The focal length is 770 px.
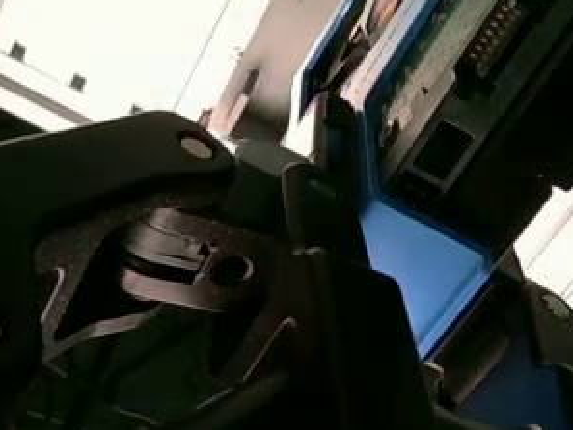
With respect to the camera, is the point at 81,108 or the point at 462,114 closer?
the point at 462,114

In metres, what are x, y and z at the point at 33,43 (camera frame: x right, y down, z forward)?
(-0.154, -0.105, 0.480)

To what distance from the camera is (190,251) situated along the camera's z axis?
108 millimetres

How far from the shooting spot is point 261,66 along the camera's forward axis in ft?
1.523

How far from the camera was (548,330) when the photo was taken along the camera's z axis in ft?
0.386

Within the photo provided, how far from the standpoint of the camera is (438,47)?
13.8cm

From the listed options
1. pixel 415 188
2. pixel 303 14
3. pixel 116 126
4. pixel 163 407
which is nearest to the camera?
pixel 116 126

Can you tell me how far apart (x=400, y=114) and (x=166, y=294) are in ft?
0.194

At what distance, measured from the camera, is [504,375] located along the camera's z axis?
0.117 metres

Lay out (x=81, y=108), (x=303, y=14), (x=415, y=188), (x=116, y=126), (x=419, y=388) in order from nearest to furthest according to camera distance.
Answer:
(x=419, y=388) < (x=116, y=126) < (x=415, y=188) < (x=303, y=14) < (x=81, y=108)

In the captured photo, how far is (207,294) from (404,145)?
45 millimetres

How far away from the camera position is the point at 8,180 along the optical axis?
89 mm

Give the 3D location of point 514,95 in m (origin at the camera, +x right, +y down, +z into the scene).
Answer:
(0.037, -0.019, 0.123)

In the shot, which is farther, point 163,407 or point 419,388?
point 163,407

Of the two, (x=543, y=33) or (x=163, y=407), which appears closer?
(x=543, y=33)

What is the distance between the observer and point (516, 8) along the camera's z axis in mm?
119

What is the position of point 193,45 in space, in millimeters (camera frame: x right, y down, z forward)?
(-56, -103, 472)

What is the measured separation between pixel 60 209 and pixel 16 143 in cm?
1.3

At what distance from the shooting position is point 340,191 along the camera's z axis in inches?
4.71

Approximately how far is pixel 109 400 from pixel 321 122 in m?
1.578

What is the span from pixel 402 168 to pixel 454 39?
2.4cm

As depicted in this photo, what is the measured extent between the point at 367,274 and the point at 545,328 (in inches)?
1.51

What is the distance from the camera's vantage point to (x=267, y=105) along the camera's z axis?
474 mm
